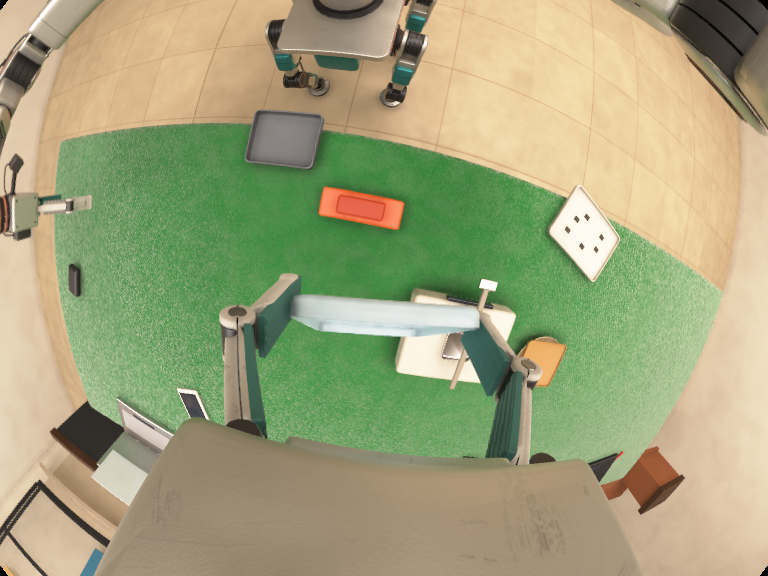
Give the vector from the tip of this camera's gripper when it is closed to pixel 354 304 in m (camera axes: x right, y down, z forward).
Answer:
(-0.016, -0.009, -0.023)

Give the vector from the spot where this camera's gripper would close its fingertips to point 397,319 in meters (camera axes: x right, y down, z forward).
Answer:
(0.007, -0.001, -0.021)

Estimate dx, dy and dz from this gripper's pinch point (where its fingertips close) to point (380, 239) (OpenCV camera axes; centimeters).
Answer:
(-0.7, -10.3, 32.5)

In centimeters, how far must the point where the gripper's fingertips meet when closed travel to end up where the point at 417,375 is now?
38.9

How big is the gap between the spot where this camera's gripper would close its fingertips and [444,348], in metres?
0.361

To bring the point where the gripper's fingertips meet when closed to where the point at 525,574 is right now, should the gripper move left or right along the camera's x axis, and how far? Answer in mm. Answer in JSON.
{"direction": "right", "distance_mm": 22}

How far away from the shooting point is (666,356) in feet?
2.014

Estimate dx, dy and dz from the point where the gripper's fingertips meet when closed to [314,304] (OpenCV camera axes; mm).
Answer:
(-37, -9, -25)

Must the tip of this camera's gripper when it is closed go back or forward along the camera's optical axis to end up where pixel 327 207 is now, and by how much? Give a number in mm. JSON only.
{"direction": "forward", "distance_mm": 290}

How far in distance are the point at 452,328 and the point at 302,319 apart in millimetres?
106

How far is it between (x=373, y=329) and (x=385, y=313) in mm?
158

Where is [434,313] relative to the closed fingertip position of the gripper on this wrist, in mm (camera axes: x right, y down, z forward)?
(27, -4, -18)

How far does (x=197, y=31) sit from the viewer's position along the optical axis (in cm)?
85.6

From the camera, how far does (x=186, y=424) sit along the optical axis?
0.042 meters

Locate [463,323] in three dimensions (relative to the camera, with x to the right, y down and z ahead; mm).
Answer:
(44, 20, 154)

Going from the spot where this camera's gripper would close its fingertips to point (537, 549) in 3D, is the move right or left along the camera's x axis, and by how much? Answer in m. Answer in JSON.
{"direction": "right", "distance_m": 0.026}

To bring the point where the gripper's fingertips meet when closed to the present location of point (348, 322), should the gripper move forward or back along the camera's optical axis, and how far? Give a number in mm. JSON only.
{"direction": "forward", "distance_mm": 115}

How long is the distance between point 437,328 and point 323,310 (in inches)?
4.81

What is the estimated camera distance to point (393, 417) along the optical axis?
0.612 meters

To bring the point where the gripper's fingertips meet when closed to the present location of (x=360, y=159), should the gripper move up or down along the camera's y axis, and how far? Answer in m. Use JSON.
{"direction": "up", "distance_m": 0.239}
